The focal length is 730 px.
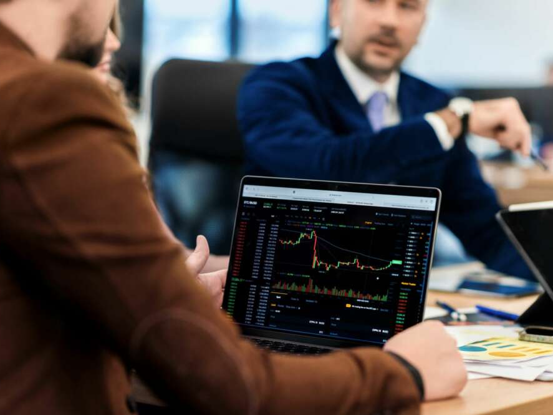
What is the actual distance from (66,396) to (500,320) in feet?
2.71

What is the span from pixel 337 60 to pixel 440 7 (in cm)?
640

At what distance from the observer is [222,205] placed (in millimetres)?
1888

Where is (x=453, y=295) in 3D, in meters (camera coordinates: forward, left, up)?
(1.45, -0.35, -0.18)

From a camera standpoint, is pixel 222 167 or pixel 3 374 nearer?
pixel 3 374

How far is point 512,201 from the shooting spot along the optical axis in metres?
3.88

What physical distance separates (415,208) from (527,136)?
589 millimetres

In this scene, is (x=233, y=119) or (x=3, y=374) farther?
(x=233, y=119)

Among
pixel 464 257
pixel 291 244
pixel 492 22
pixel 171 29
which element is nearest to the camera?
pixel 291 244

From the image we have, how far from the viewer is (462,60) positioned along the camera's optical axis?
25.4 ft

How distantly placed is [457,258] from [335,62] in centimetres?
331

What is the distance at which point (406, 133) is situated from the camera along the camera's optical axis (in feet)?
4.99

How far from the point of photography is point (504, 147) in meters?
1.49

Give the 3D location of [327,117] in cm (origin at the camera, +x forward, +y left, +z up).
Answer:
(180, -13, 22)

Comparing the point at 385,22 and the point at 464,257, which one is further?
the point at 464,257

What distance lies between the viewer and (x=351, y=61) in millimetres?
1850

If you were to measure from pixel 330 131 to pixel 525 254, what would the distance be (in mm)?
715

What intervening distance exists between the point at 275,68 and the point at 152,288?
4.28 ft

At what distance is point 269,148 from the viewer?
1.67 metres

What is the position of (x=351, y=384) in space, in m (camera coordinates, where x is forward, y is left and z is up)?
(0.64, -0.07, -0.15)

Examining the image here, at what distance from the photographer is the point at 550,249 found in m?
1.16

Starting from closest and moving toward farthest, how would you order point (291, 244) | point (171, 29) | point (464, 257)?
1. point (291, 244)
2. point (464, 257)
3. point (171, 29)

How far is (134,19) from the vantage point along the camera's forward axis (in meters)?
3.80
